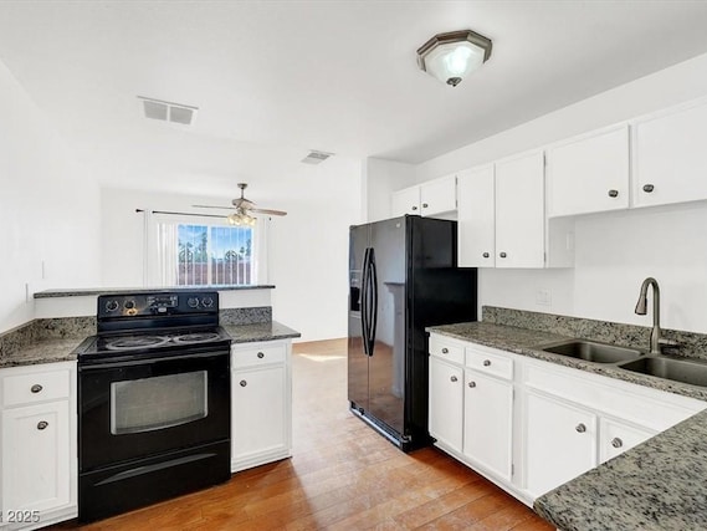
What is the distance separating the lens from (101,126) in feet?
9.77

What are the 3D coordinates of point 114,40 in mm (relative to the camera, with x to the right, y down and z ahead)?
(-1137, -1075, 1829)

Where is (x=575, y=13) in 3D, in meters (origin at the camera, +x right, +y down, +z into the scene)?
(0.96, -1.09, 1.58)

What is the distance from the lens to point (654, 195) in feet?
5.91

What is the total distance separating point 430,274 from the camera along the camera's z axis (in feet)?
9.35

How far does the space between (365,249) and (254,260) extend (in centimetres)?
352

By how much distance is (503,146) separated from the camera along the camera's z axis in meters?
2.98

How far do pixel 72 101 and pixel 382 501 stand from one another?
3181 millimetres

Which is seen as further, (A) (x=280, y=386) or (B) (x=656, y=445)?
(A) (x=280, y=386)

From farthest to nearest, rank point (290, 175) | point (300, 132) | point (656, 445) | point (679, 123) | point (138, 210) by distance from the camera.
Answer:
point (138, 210), point (290, 175), point (300, 132), point (679, 123), point (656, 445)

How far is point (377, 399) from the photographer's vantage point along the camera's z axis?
3.11 meters

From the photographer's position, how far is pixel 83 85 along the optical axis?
2.29 metres

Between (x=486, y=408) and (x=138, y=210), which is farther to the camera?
(x=138, y=210)

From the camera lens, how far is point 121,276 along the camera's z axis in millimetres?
5516

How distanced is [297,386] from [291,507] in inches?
84.8

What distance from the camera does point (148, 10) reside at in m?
1.62

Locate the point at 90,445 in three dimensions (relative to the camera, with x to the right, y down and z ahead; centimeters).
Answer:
(-143, 98, 208)

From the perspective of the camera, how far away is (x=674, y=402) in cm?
145

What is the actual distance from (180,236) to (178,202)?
0.53m

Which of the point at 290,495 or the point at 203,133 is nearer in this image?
the point at 290,495

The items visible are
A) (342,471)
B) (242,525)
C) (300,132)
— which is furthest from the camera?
(300,132)

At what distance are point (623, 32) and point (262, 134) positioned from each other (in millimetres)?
2441

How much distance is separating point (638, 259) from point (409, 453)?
1997 mm
